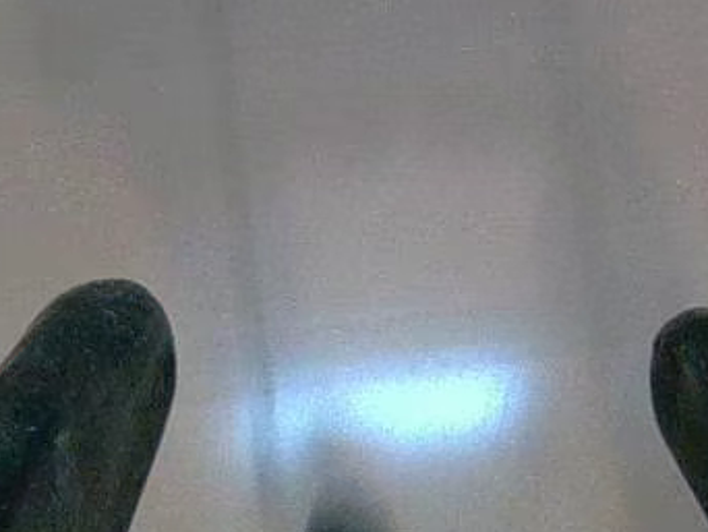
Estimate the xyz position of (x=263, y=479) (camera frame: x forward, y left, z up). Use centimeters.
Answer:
(65.6, 7.1, -16.9)

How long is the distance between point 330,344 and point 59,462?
0.612 m

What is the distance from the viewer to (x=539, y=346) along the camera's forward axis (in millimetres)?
682

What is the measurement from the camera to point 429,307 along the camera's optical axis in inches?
27.05

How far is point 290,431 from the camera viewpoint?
665 millimetres

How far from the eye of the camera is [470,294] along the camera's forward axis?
0.690 metres

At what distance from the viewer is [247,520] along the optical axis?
648 mm

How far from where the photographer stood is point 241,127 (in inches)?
28.33

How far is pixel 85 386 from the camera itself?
7.9cm

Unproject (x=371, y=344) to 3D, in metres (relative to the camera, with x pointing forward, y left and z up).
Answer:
(0.680, -0.015, -0.064)

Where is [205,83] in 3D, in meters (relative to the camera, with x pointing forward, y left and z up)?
(0.731, 0.127, 0.156)

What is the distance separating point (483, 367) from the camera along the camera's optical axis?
67.7cm

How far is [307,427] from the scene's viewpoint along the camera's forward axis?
66.6 cm
